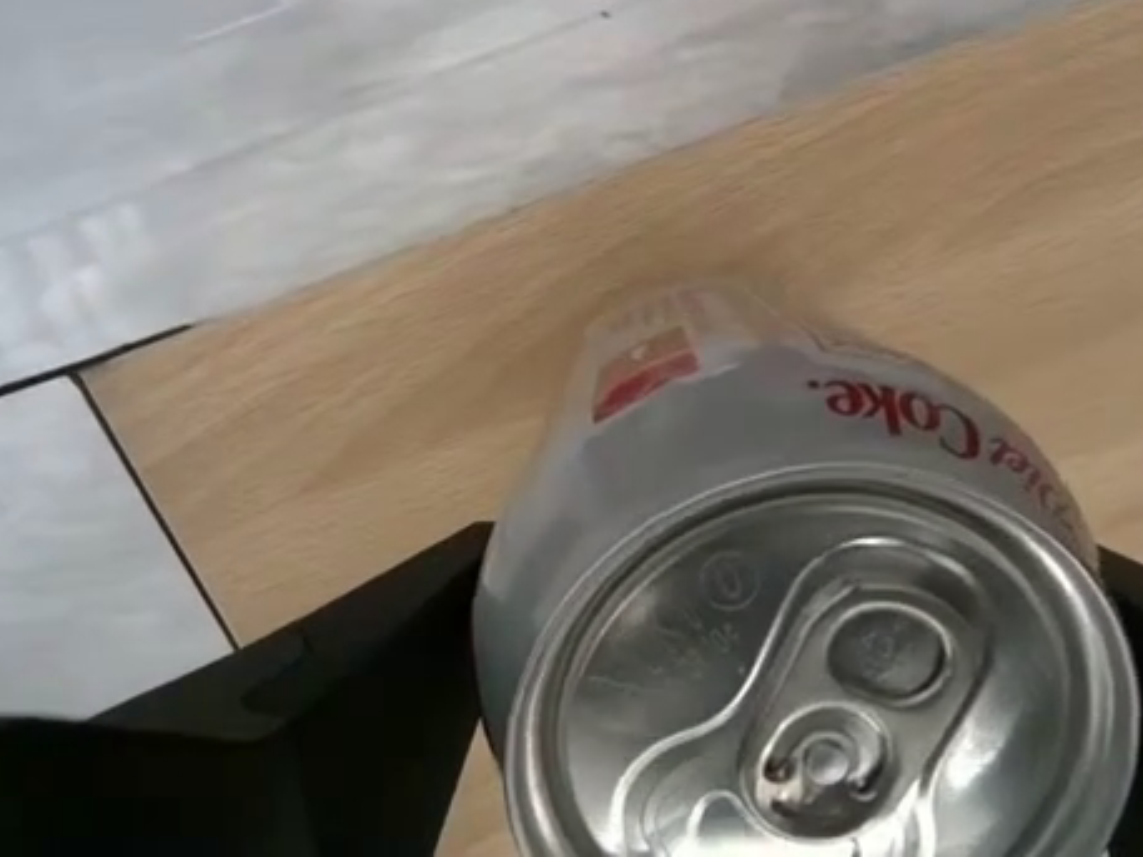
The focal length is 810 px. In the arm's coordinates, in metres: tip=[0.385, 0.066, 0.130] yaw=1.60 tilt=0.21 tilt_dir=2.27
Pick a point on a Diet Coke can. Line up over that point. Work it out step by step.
Diet Coke can: at (803, 632)
Going straight down, the gripper lands at: (747, 556)
Gap right in the picture ≈ -0.002 m
Gap up in the picture ≈ 0.005 m, after correcting for the viewing angle (in raw pixels, the point is below the landing spot)
Picture right, in the arm's axes = (cos(yaw), sin(yaw)) = (cos(1.60), sin(1.60)) = (-0.029, 1.000)
Picture up, in the arm's axes = (-sin(yaw), cos(yaw)) = (-1.000, -0.029)
Move = gap right × picture right + gap up × picture up = -0.002 × (-0.029, 1.000) + 0.005 × (-1.000, -0.029) = (-0.005, -0.002) m
Goal = tip + move = (0.385, 0.066) + (-0.005, -0.002) = (0.380, 0.064) m
Length of the move = √((-0.005)² + (-0.002)²) = 0.005 m
Lined up before moving (within 0.02 m)? 0.005 < 0.02, so yes
